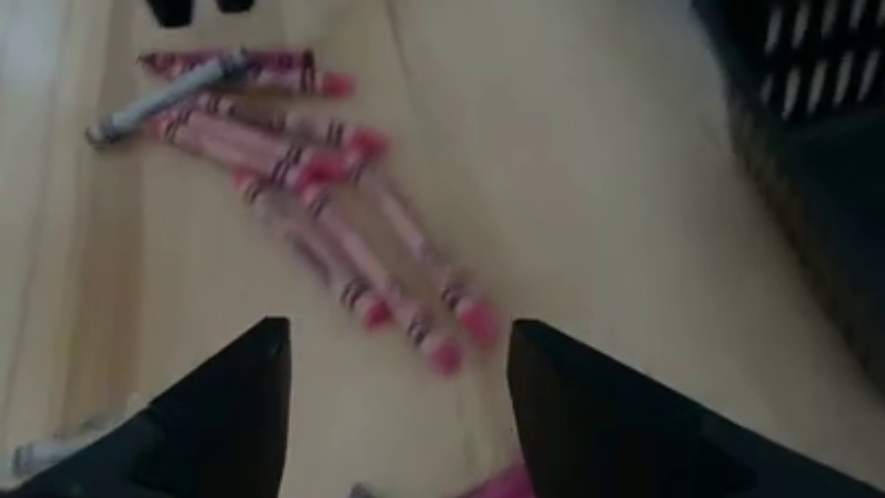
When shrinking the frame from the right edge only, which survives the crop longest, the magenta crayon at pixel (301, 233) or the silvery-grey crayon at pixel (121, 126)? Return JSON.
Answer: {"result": "the silvery-grey crayon"}
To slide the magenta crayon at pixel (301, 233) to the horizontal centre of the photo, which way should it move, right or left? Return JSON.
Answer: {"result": "right"}
